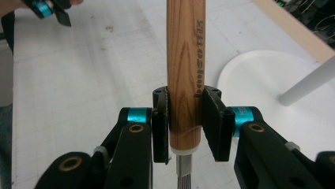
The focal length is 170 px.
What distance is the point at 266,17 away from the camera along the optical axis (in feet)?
1.247

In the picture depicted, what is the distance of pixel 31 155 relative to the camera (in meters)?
0.215

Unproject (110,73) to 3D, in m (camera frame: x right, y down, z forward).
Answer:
(-0.094, -0.036, 0.284)

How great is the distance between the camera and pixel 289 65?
11.50 inches

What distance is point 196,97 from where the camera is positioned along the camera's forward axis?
0.095 m

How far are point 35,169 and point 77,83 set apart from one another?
0.128 m

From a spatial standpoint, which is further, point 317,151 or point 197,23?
point 317,151

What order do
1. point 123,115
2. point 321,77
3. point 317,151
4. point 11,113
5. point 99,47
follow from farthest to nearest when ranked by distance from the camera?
1. point 99,47
2. point 11,113
3. point 317,151
4. point 321,77
5. point 123,115

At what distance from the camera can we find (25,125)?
0.767 ft

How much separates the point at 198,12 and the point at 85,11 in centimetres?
36.1

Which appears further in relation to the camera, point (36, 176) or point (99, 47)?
point (99, 47)

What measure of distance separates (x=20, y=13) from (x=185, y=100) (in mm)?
438

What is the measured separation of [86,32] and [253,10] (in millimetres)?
364

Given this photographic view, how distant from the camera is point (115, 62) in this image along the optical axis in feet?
0.967

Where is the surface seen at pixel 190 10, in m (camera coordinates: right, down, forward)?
(0.012, -0.041, 0.084)

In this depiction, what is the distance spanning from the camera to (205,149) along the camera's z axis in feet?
0.742

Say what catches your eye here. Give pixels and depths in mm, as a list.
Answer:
- handle [184, 79]: 92 mm

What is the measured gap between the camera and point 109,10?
0.367 metres
